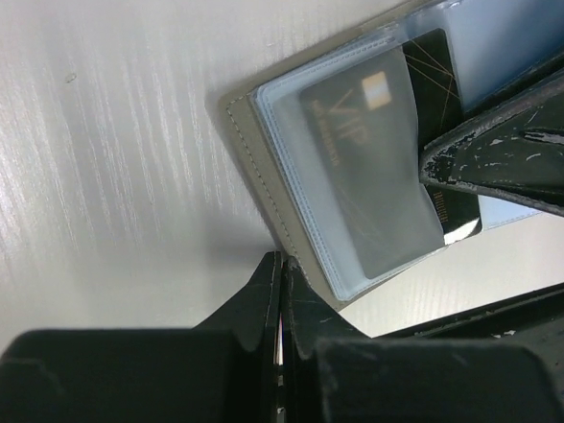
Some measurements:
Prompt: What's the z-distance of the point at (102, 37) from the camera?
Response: 11 cm

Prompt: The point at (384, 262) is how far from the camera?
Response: 16 cm

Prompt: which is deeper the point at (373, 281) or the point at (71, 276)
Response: the point at (373, 281)

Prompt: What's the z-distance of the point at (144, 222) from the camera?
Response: 13 cm

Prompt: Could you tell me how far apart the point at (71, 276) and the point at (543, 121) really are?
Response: 16 cm

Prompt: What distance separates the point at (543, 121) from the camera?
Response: 12 cm

